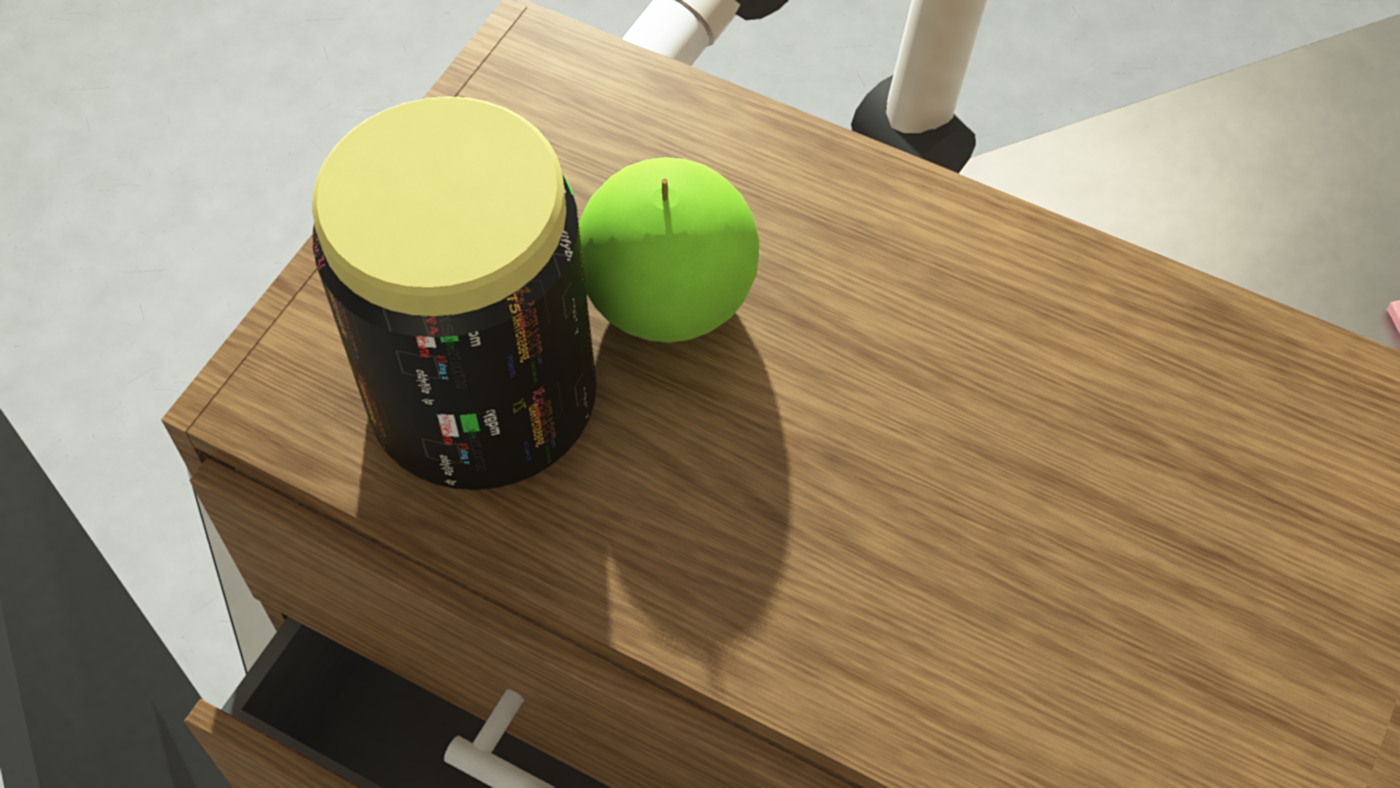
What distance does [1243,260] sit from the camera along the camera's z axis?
1.468 m

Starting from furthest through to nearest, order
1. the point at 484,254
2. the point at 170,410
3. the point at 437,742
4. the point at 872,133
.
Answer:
1. the point at 872,133
2. the point at 437,742
3. the point at 170,410
4. the point at 484,254

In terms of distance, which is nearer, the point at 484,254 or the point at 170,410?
the point at 484,254

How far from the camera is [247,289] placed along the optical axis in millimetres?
2458

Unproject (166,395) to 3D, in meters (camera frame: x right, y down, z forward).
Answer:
(-0.742, 0.002, 2.365)

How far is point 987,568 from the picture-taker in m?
0.618

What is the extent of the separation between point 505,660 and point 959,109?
83.24 inches

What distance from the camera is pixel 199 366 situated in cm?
239.0

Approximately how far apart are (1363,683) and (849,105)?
6.921 feet

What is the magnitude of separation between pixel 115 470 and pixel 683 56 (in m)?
1.421

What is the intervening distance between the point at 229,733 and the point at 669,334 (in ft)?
0.889

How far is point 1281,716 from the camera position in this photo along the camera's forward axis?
1.927ft

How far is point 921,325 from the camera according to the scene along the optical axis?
0.673 metres

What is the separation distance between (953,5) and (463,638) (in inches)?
29.60

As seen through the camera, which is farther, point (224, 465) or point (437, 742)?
point (437, 742)

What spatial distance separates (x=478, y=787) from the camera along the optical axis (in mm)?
830

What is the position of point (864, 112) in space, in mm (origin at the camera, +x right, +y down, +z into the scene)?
(132, -226, 1368)

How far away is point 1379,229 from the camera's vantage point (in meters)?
1.484

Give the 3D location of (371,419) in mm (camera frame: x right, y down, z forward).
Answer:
(-121, 9, 625)

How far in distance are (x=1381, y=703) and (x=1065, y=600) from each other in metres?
0.112

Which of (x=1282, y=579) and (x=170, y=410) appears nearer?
(x=1282, y=579)

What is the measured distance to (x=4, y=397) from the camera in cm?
236.5

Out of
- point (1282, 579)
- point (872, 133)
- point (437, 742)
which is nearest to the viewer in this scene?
point (1282, 579)
